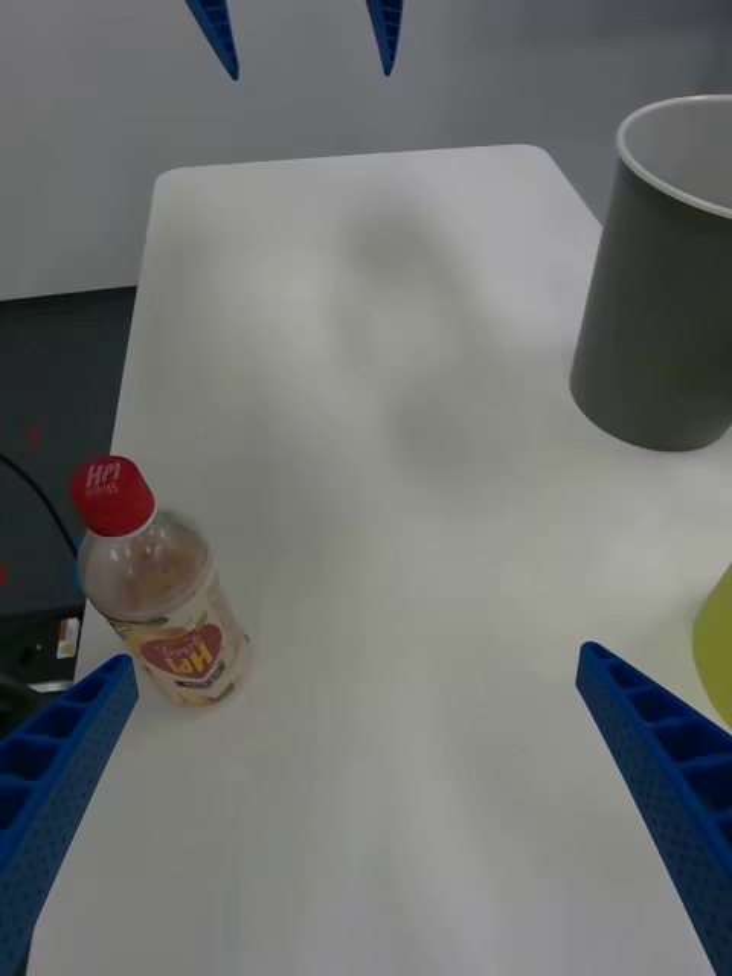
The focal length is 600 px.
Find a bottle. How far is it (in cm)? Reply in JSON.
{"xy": [159, 593], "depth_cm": 29.1}
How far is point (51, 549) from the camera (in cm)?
138.6
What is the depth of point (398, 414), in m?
0.583
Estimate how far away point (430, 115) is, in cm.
173.0
